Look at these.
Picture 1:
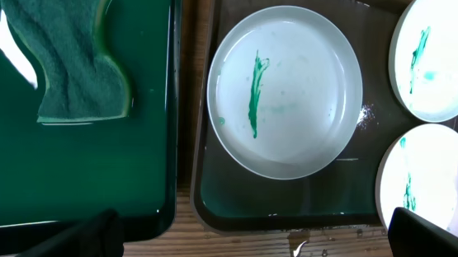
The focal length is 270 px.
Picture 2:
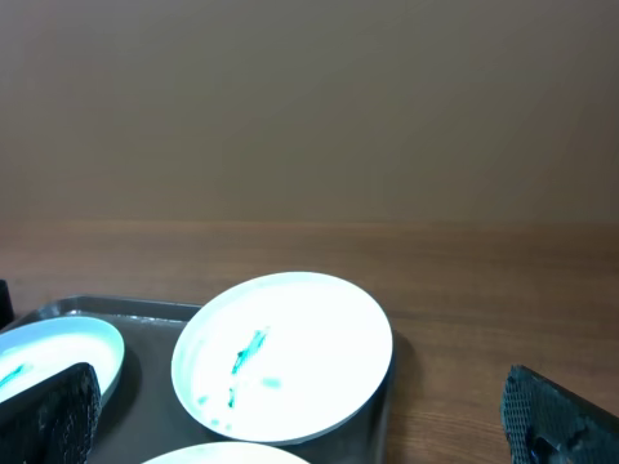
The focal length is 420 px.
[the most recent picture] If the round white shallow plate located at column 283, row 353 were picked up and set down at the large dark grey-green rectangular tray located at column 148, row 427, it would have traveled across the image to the left.
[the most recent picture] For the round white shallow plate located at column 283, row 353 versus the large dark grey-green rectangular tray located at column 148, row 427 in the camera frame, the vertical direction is up.
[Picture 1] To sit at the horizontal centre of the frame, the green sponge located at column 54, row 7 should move right.
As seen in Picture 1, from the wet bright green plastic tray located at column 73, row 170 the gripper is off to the right.
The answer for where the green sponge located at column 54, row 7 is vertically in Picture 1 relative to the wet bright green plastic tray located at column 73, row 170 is up.
